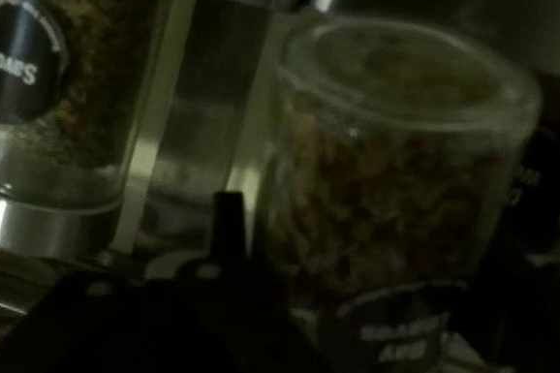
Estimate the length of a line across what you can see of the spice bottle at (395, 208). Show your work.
Actual size ≈ 4.2 cm
Edges: (271, 160), (486, 244)
Apparent size = √((486 − 271)² + (244 − 160)²) = 231 px
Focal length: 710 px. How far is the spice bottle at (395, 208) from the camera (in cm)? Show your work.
Depth = focal length × actual size ÷ apparent size = 710 × 4.2 ÷ 231 = 12.9 cm
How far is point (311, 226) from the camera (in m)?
0.13
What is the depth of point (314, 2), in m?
0.14
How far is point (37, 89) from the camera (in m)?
0.16
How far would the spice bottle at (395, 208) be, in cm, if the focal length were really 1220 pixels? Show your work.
Depth = focal length × actual size ÷ apparent size = 1220 × 4.2 ÷ 231 = 22.2 cm
